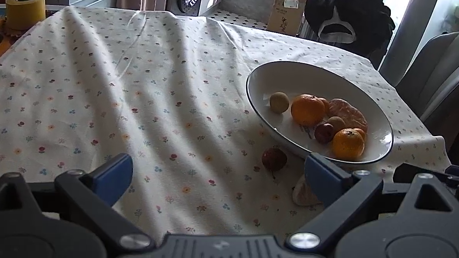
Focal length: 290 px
How wide must the gripper open to fit around the small dark red fruit at (273, 158)?
Answer: Approx. 25 mm.
The small dark red fruit at (273, 158) and the yellow tape roll: which of them is farther from the lens?
Answer: The yellow tape roll.
Camera-to-yellow-green fruit at (278, 100) range?
Answer: Approx. 364 mm.
